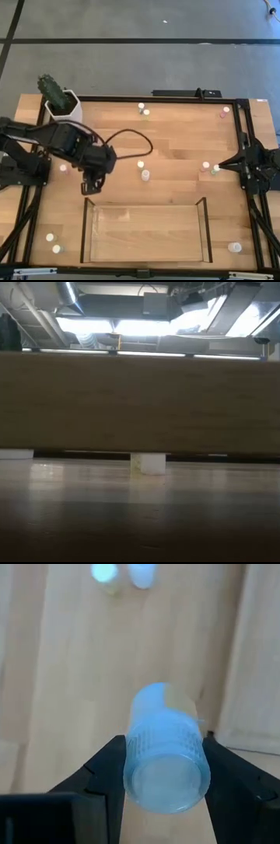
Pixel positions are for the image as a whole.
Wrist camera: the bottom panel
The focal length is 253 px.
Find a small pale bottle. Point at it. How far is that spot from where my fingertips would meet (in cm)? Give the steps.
Where the fingertips would meet: pixel (168, 750), depth ≈ 11.0 cm
Small pale bottle: pixel (164, 754), depth ≈ 8.4 cm
Ahead = object depth - fingertip depth = 8.4 - 11.0 = -2.6 cm
Right of the fingertips ≈ -0.3 cm
Down from the fingertips ≈ -0.3 cm
Distance = sqrt(ahead^2 + right^2 + down^2) = sqrt((-2.6)^2 + (-0.3)^2 + (-0.3)^2) = 2.6 cm
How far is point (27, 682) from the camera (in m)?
0.367
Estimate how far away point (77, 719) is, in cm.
37.2
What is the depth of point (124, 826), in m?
0.395
